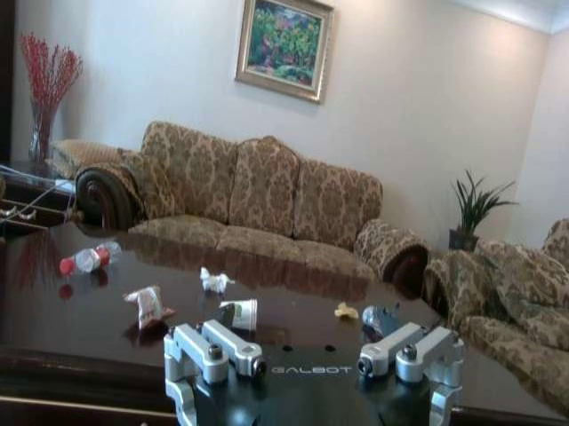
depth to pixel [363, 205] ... 8.5 feet
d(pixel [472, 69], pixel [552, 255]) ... 5.7 feet
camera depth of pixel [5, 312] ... 2.2 feet
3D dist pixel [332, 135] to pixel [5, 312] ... 8.5 feet
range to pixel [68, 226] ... 4.2 feet
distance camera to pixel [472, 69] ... 9.7 feet
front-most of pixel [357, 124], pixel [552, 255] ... Pixel [552, 255]
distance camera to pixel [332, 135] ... 9.4 feet
